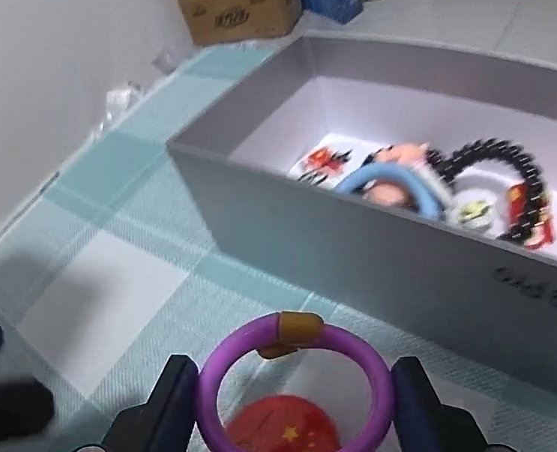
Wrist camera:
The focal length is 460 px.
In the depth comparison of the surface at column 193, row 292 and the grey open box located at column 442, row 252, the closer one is the grey open box located at column 442, row 252.
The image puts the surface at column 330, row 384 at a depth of 15.3 cm.
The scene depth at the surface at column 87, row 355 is 18.9 cm.
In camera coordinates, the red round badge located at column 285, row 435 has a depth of 13.6 cm.
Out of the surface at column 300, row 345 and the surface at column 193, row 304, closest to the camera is the surface at column 300, row 345.
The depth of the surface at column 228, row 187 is 16.0 cm.
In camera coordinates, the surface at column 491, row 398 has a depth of 13.2 cm.
